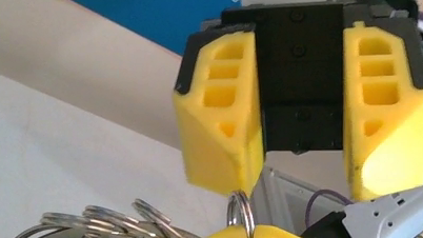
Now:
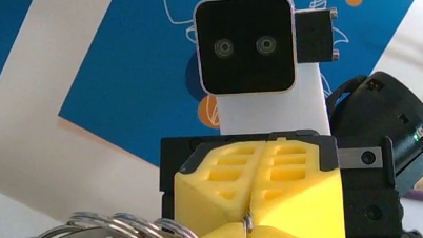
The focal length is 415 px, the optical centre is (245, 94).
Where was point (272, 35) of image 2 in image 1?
moved
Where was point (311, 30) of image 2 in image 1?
moved
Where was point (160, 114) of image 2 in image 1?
out of view
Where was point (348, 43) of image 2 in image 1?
out of view
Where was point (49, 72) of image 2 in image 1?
out of view
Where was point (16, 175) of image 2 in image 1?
out of view
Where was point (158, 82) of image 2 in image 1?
out of view
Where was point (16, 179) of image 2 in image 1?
out of view
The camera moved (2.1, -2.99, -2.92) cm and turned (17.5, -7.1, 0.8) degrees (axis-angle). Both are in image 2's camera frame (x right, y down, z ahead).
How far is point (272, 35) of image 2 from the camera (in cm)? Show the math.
Same point in image 1: it moved, so can't triangulate
Depth by eye ≈ 17.3 cm
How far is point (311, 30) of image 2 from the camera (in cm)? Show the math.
Same point in image 1: it moved, so can't triangulate
Depth by eye ≈ 17.8 cm
